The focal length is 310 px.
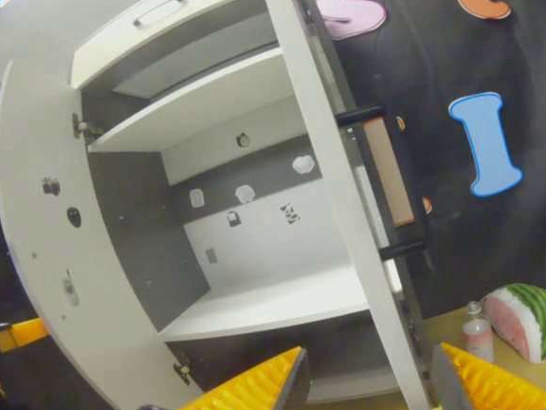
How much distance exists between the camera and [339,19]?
63.8cm

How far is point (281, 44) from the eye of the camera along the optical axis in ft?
0.48

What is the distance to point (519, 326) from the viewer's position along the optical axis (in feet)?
1.31

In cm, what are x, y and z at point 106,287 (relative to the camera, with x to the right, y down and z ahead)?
(-29.5, 14.3, 44.6)

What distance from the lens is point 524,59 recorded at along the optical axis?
477 millimetres

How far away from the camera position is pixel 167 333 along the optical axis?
526 millimetres

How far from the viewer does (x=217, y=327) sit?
19.70 inches

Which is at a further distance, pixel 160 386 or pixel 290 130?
pixel 290 130

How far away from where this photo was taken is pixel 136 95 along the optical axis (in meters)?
0.64

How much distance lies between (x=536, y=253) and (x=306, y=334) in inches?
25.93

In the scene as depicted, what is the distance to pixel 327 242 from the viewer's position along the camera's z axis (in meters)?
0.65

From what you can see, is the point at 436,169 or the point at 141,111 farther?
the point at 436,169

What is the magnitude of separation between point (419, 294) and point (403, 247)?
2.098 ft

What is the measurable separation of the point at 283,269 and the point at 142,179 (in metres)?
0.40

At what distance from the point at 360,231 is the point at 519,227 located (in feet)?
2.26

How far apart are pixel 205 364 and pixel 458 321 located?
64.9cm

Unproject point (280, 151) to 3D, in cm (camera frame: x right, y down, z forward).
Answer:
(1.2, -13.0, 64.9)

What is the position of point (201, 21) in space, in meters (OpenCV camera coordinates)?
(-0.151, -0.347, 0.422)

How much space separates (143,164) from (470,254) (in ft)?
2.73

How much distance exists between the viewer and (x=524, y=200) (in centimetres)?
54.7
